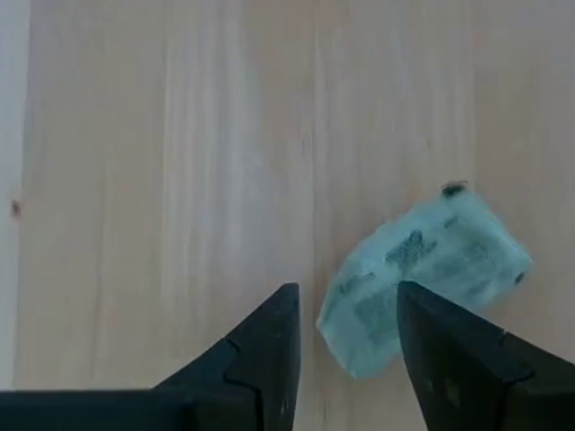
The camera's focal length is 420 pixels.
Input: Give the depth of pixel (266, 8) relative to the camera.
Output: Roughly 13.0 cm.
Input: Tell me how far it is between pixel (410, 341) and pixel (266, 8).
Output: About 10.6 cm.
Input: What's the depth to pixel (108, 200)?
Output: The camera is 13.1 cm from pixel (108, 200).
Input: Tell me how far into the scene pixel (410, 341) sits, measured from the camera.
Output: About 9.3 cm from the camera.
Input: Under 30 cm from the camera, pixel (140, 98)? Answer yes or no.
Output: Yes.
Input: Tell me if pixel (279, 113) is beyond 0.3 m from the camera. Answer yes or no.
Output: No.
